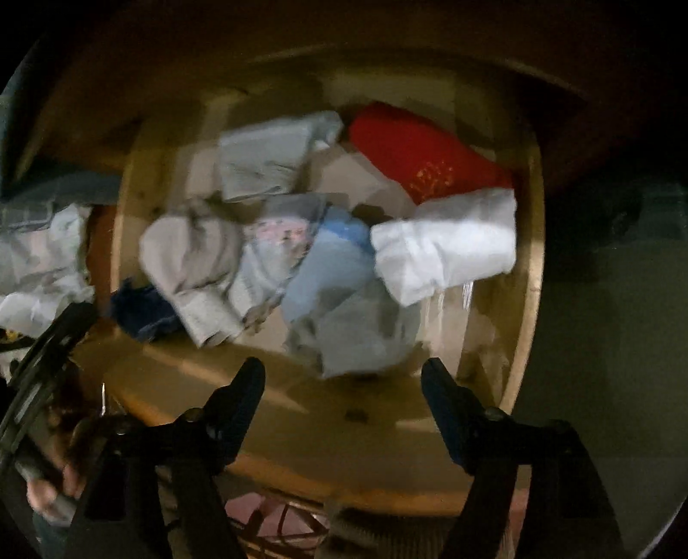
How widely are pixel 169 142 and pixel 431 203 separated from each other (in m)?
0.288

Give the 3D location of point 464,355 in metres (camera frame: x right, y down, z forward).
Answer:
(0.100, 0.052, 0.199)

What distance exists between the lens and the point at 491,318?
6.82 inches

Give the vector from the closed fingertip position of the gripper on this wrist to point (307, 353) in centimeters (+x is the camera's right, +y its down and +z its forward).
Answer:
(-2.3, 0.0, 2.7)

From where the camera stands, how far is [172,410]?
5.37 inches

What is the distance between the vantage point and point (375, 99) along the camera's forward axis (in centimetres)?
19.7

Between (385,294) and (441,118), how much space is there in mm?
171

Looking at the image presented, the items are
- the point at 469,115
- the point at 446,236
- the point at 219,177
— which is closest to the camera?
the point at 446,236

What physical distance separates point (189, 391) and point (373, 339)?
13.6 cm

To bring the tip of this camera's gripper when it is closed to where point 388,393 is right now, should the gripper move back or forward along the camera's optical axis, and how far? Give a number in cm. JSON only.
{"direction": "forward", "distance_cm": 5.5}

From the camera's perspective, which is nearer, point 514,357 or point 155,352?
point 514,357

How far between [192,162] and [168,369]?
219mm

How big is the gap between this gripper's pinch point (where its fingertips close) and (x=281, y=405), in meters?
0.066

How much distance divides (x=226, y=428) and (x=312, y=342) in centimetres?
8.8

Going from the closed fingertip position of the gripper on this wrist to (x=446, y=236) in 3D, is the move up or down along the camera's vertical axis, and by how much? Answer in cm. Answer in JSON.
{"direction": "up", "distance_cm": 6.5}

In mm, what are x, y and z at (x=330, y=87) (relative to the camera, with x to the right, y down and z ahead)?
(-13, -201, 203)

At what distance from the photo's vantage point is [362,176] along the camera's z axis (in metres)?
0.207

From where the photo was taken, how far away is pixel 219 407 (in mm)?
79

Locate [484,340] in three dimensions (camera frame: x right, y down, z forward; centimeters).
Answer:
(10.7, 3.6, 17.8)

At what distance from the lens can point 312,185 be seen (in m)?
0.215

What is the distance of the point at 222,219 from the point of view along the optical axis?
205 mm

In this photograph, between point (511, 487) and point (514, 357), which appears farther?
point (514, 357)

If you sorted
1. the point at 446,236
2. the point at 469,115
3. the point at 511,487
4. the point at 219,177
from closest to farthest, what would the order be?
the point at 511,487 < the point at 446,236 < the point at 469,115 < the point at 219,177

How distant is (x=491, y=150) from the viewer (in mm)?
183

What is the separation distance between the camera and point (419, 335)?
0.207 metres

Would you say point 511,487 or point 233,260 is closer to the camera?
point 511,487

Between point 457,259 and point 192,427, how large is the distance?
13.7 centimetres
